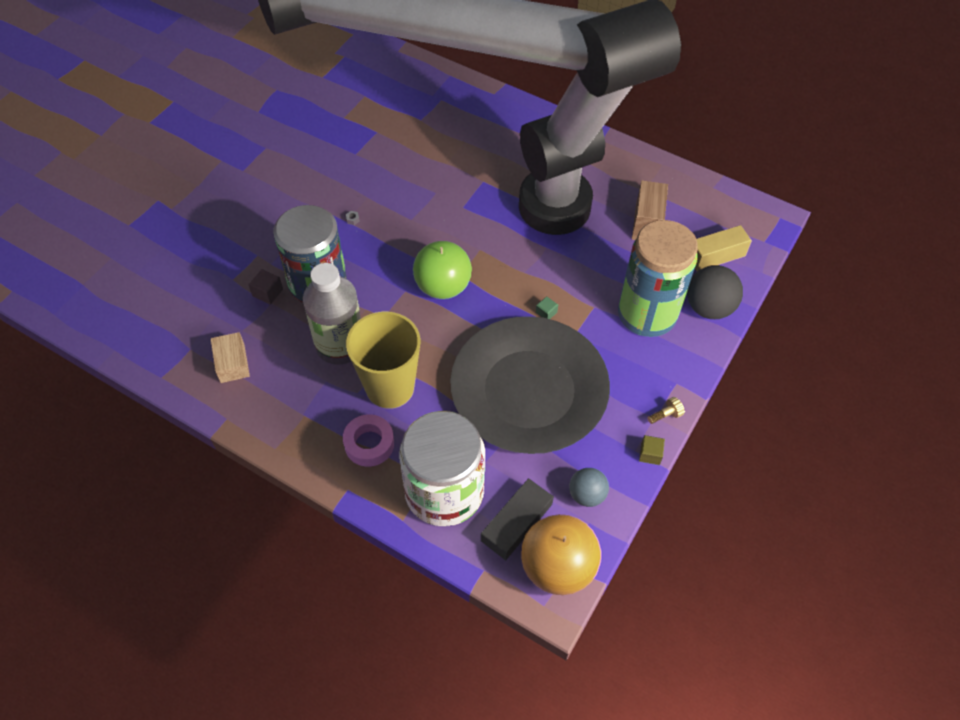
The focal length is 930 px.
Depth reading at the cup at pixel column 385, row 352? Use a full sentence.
Seen from the camera, the cup at pixel column 385, row 352 lies at a depth of 108.6 cm.

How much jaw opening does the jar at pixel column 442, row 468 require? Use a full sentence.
The span of the jar at pixel column 442, row 468 from edge to edge is 8.2 cm.

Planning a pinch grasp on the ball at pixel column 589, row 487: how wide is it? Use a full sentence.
The ball at pixel column 589, row 487 has a width of 4.0 cm.

